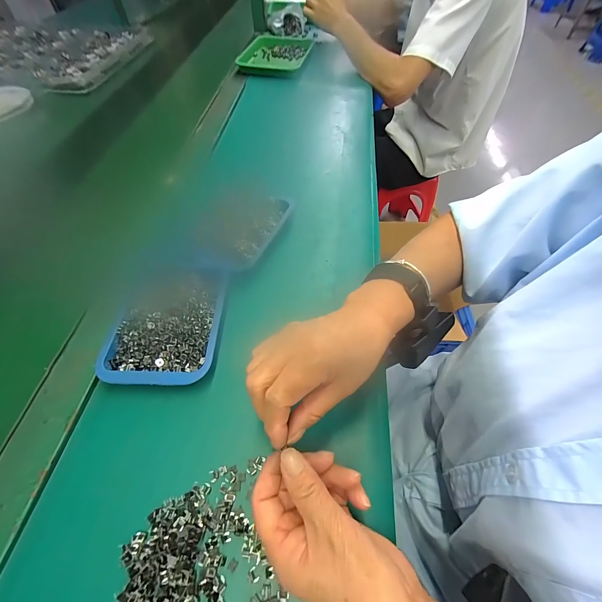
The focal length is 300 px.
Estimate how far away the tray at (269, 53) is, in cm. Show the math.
Edges: (235, 63), (314, 41)
Physical span: about 22.0 cm
Apparent span = sqrt((314 - 235)^2 + (63 - 41)^2) = 82 px
Depth = focal length * physical span / apparent span = 300 * 22.0 / 82 = 80.5 cm
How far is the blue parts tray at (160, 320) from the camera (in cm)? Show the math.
Edges: (101, 348), (216, 348)
Physical span: about 13.2 cm
Apparent span = 216 - 101 = 115 px
Depth = focal length * physical span / apparent span = 300 * 13.2 / 115 = 34.4 cm
